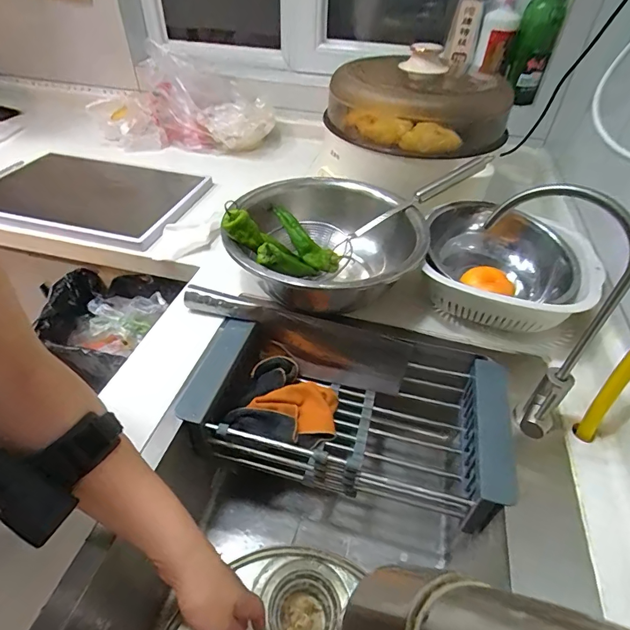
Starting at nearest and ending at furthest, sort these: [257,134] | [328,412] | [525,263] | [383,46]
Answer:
[328,412], [525,263], [383,46], [257,134]

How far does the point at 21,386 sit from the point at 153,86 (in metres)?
0.845

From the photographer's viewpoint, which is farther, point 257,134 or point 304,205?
point 257,134

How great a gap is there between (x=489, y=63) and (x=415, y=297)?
540 millimetres

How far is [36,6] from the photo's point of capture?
0.953 meters

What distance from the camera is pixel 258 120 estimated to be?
89.1cm

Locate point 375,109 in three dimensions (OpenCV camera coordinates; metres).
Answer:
(0.101, -0.344, 0.675)

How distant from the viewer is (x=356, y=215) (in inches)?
25.73

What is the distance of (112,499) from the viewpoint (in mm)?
322

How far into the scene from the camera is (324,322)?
685mm

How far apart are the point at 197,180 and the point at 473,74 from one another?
58.6 cm

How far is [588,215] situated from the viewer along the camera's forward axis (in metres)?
0.564

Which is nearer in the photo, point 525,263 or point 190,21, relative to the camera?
point 525,263

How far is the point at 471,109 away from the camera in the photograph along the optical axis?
2.263ft

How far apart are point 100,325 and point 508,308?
692 mm

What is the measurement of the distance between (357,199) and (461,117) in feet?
0.770

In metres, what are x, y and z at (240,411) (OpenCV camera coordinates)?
(-0.094, 0.122, 0.509)

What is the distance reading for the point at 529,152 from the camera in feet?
3.005

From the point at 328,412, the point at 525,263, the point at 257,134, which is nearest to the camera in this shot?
the point at 328,412

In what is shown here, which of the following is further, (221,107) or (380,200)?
(221,107)

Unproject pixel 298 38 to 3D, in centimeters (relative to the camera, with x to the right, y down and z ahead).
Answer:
(-4.1, -66.7, 97.5)

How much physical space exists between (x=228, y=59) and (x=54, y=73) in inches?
18.42

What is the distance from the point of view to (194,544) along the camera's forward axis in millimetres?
340
